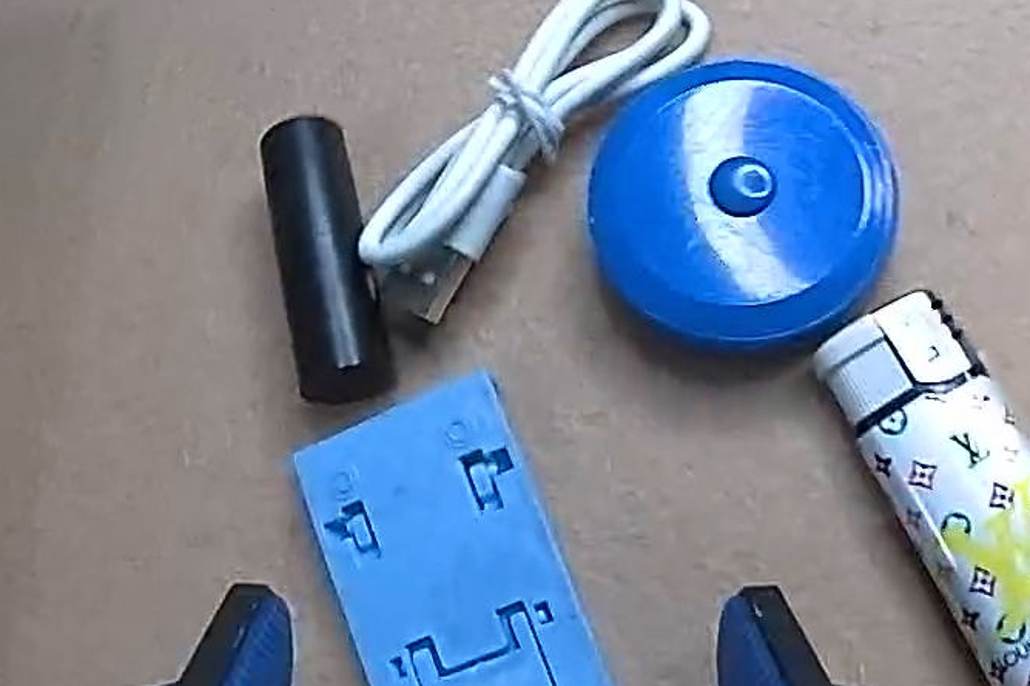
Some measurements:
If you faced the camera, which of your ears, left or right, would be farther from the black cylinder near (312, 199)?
left

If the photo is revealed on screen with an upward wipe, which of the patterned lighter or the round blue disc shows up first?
the patterned lighter

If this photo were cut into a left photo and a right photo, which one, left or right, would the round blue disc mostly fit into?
right

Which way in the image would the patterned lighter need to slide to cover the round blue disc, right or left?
left

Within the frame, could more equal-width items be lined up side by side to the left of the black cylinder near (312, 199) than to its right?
no

